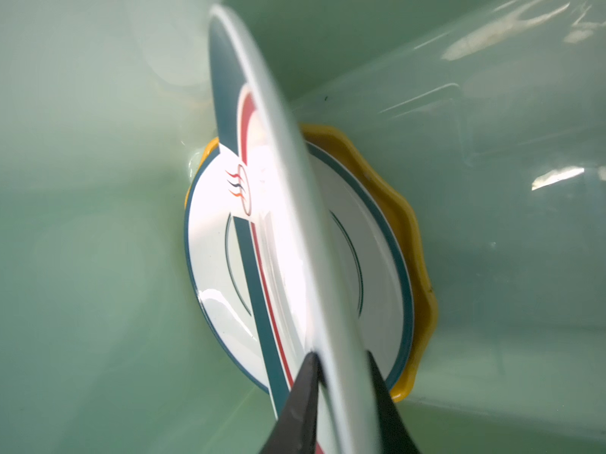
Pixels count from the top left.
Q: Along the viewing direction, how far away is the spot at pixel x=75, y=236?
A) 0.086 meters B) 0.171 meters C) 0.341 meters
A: B
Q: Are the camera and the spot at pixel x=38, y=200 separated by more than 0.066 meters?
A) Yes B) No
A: A
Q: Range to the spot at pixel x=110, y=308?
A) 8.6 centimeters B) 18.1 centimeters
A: B
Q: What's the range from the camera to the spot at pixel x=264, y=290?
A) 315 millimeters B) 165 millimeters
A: B
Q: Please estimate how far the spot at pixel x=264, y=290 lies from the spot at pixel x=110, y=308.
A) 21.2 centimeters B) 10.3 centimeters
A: B
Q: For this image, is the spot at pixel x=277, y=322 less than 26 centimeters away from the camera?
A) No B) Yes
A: B
